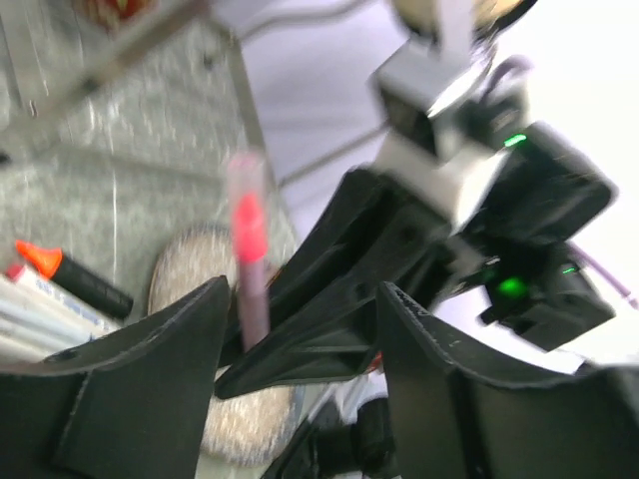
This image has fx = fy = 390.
To line up with the speckled plate near (198, 254), the gripper must shift left.
Projected onto the approach axis, the distance from the fingertips to the speckled plate near (198, 254) comes to 7.6 inches.
